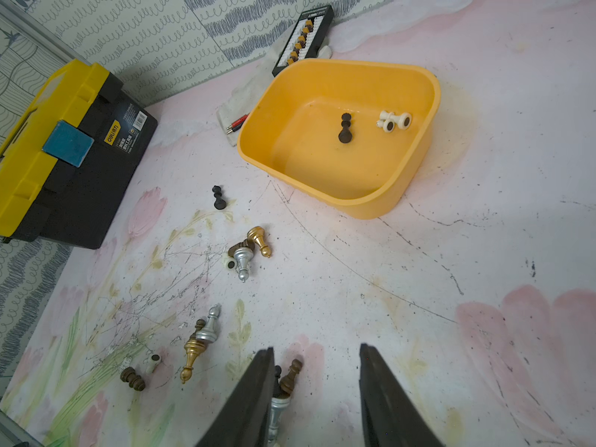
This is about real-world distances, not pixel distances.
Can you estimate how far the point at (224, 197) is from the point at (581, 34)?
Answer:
49 cm
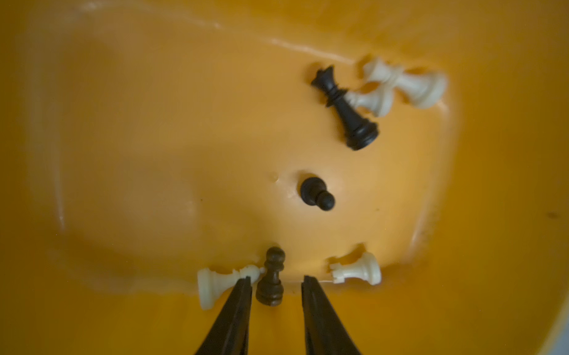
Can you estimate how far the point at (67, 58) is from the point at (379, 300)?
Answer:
20 cm
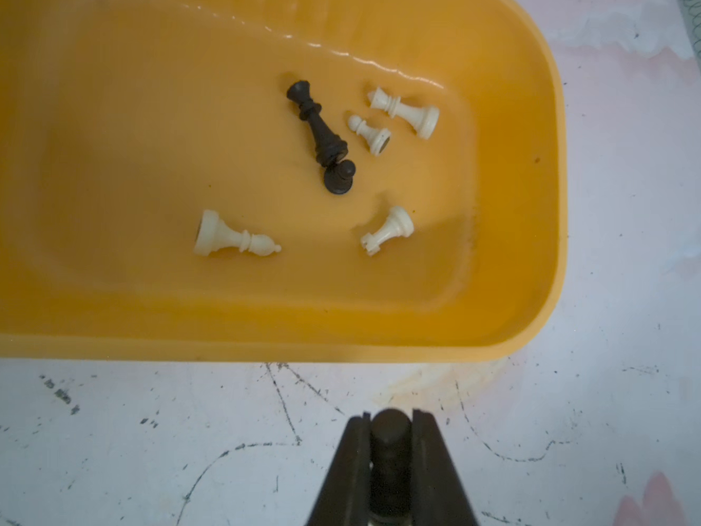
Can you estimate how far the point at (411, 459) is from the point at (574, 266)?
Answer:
21 cm
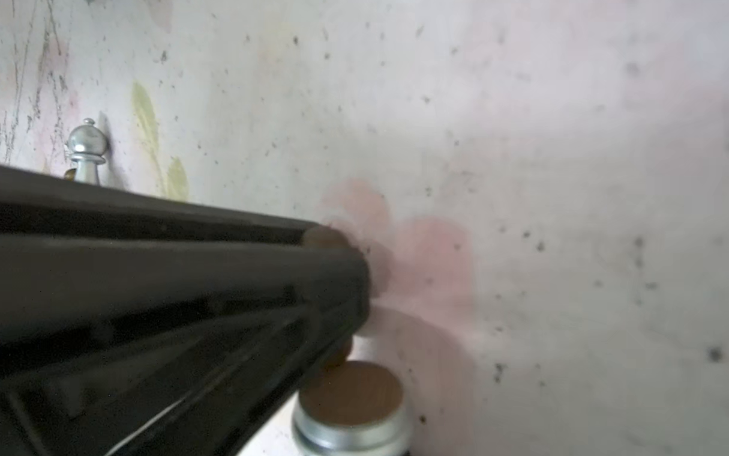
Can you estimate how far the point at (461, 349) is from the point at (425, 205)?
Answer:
3 cm
